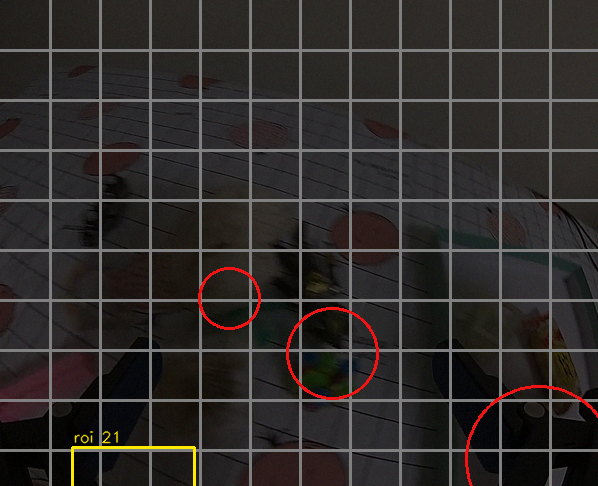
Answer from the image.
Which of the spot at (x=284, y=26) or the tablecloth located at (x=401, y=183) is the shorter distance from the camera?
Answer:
the tablecloth located at (x=401, y=183)
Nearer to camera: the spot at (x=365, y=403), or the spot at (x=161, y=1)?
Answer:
the spot at (x=365, y=403)
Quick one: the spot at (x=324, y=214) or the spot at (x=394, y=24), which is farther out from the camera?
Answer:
the spot at (x=394, y=24)
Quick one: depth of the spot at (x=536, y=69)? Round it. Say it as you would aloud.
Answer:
thirty-two centimetres
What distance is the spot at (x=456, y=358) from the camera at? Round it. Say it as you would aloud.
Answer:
nine centimetres
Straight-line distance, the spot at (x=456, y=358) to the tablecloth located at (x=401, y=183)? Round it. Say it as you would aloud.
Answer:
twenty-nine centimetres
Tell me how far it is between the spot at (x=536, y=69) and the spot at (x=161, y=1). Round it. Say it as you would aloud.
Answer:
sixty-one centimetres
